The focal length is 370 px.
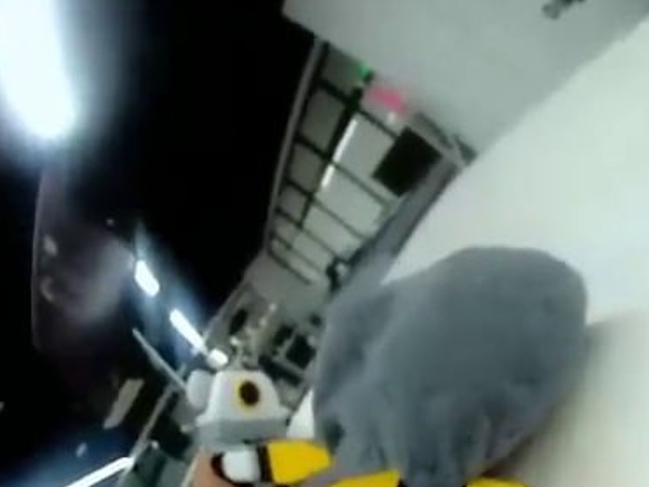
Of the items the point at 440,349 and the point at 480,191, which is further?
the point at 480,191

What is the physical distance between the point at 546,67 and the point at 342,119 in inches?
95.71

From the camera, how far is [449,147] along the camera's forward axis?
2.493 meters

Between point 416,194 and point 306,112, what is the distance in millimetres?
2362

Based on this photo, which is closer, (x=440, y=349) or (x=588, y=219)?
(x=440, y=349)

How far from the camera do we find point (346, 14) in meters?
2.393

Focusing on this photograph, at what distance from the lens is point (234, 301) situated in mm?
5953

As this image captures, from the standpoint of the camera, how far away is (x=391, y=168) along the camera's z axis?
3741 millimetres

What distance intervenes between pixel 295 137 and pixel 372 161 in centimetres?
109.6

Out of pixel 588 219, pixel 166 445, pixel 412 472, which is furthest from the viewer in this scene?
pixel 166 445

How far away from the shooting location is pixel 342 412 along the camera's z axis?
14.1 cm

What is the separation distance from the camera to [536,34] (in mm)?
1758

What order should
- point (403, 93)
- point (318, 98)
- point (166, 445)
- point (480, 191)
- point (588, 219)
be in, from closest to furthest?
1. point (588, 219)
2. point (480, 191)
3. point (403, 93)
4. point (166, 445)
5. point (318, 98)

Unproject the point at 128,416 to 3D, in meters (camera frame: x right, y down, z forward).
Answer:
(-3.600, 2.671, 5.256)

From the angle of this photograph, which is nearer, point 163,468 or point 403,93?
point 403,93

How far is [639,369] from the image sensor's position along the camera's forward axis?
0.301 ft

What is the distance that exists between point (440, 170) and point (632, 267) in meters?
2.494

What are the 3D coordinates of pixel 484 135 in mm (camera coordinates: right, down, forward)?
(1091, -817, 2407)

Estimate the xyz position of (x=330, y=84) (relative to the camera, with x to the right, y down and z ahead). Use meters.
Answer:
(-0.021, -1.707, 3.736)

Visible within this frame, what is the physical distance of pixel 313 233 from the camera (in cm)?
574.1

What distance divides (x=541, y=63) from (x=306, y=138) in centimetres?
305.4

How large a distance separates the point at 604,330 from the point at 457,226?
445 mm

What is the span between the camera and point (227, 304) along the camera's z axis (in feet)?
19.551
